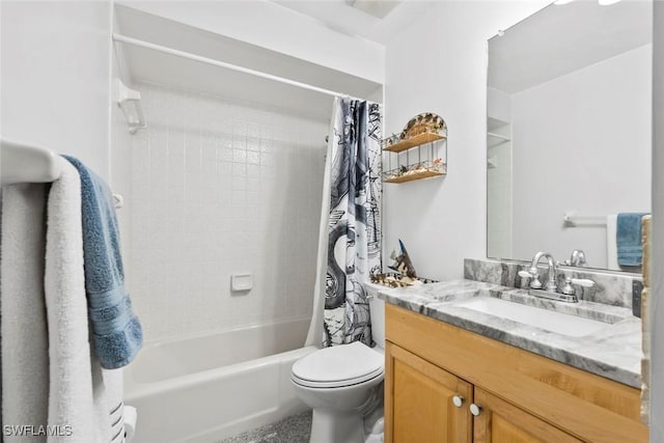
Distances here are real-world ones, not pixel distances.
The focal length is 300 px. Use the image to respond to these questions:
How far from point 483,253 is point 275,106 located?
1.90 m

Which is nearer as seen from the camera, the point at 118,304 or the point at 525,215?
the point at 118,304

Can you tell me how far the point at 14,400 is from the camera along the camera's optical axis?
1.25 feet

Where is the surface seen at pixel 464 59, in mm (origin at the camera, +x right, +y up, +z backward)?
(688, 841, -1581)

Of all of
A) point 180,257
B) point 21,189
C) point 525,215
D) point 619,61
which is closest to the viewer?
point 21,189

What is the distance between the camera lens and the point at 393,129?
2.06m

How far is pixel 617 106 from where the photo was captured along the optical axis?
3.50ft

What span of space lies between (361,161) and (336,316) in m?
0.97

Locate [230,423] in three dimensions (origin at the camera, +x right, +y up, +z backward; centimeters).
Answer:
(-52, -104, -156)

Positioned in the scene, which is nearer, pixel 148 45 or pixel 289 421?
pixel 148 45

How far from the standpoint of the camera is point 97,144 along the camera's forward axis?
46.2 inches

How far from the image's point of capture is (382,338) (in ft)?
5.54

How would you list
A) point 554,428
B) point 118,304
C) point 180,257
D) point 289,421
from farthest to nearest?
1. point 180,257
2. point 289,421
3. point 554,428
4. point 118,304

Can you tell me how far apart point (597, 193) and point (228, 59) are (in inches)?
78.1

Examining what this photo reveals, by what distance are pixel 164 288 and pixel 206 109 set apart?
52.3 inches

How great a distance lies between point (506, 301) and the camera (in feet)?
3.99

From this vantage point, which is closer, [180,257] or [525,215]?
[525,215]

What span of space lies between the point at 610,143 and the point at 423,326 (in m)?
0.93

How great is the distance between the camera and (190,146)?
7.22 feet

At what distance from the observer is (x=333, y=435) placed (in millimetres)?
1395

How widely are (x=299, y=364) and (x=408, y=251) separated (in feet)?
3.01

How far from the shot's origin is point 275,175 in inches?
98.5

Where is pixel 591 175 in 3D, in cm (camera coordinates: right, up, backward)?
(97, 17, -113)
